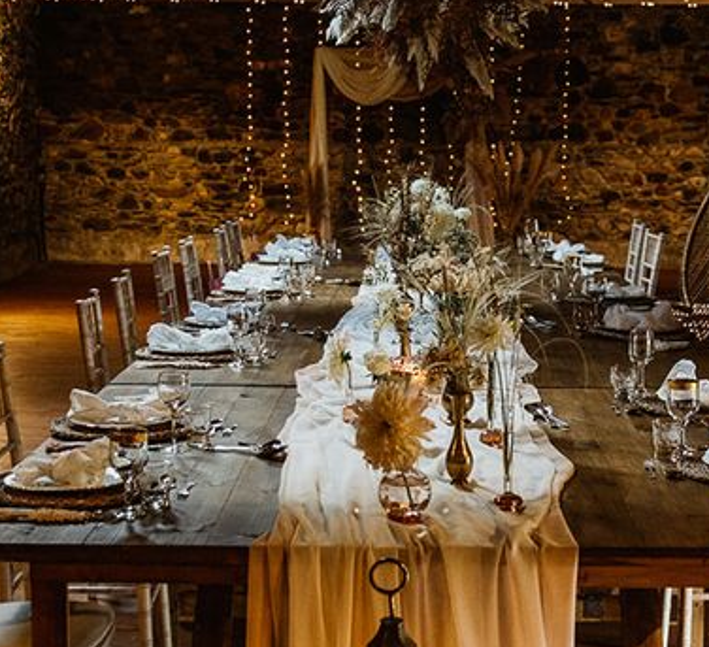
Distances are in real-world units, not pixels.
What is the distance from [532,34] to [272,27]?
2630 millimetres

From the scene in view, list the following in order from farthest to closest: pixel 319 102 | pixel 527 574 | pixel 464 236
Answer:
1. pixel 319 102
2. pixel 464 236
3. pixel 527 574

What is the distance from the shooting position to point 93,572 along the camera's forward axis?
115 inches

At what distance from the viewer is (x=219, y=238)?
8.30 meters

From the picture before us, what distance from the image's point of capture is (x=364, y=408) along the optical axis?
285 centimetres

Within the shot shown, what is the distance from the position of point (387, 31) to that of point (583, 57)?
30.8 feet

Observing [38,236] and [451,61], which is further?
[38,236]

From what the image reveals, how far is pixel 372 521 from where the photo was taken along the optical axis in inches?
119

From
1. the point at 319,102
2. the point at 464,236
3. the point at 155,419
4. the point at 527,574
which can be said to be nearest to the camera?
the point at 527,574

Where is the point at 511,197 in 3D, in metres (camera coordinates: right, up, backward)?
(0.88, 0.71, -8.11)

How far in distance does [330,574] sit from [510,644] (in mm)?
373

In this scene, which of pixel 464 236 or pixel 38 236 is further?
pixel 38 236

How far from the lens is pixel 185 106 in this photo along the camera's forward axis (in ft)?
48.6

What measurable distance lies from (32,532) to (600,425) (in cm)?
157

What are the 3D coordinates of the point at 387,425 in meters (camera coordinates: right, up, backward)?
(0.06, -0.19, -2.81)

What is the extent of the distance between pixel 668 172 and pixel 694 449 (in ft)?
37.2

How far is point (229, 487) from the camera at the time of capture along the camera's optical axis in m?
3.27

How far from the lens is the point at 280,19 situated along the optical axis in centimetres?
1451

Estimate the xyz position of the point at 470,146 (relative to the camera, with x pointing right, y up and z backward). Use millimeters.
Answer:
(498, 761, -6194)

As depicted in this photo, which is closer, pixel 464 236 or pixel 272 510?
pixel 272 510

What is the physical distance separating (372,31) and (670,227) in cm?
962

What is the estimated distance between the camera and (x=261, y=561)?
2.87 metres

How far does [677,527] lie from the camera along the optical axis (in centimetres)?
296
